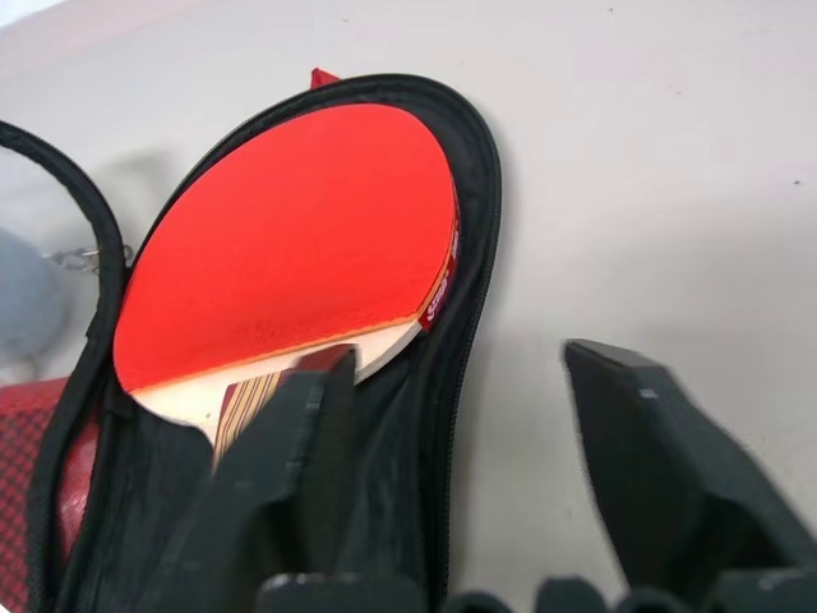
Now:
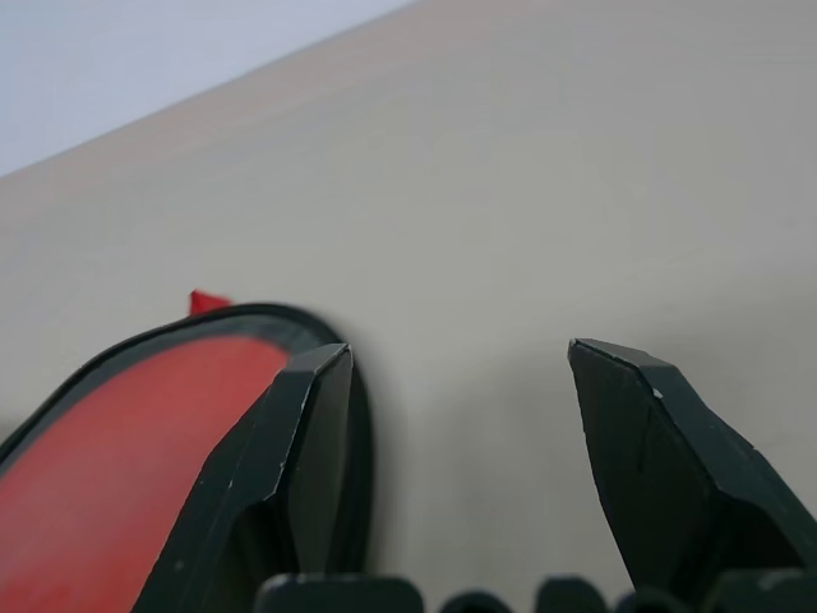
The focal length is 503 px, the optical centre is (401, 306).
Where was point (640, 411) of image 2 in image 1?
on the gripper
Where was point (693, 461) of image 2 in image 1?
on the gripper
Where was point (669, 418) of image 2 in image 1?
on the gripper
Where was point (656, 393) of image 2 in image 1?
on the gripper
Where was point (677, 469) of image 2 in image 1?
on the gripper
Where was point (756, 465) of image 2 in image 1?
on the gripper
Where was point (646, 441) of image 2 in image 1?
on the gripper
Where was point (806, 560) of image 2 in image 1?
on the gripper
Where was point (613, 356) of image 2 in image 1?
on the gripper
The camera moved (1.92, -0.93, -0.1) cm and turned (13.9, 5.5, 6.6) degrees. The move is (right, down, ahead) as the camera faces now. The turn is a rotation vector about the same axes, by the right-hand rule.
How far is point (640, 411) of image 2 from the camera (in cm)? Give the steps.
Match in image 1: it moves with the camera, so can't triangulate
Depth ≈ 7.3 cm
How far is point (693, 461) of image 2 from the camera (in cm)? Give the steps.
Match in image 1: it moves with the camera, so can't triangulate
Depth ≈ 6.2 cm
